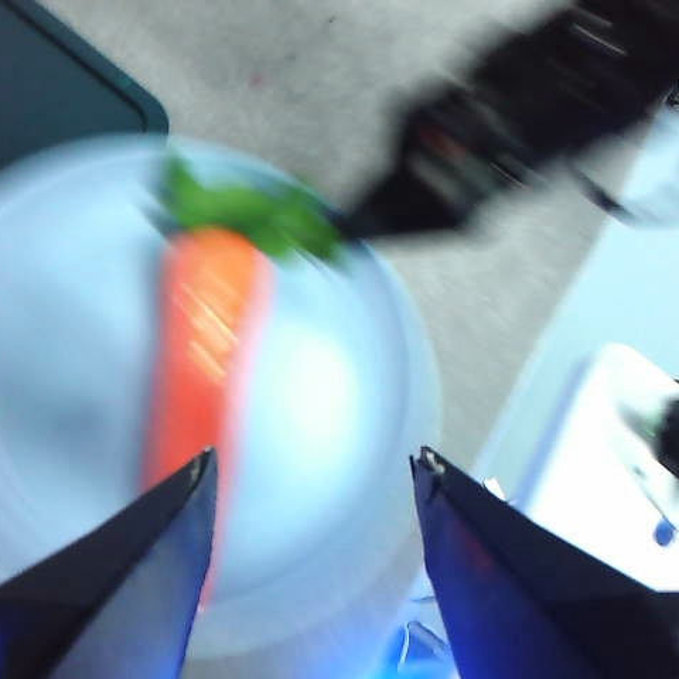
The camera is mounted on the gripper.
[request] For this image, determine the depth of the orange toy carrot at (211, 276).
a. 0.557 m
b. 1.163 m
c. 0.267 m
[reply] c.
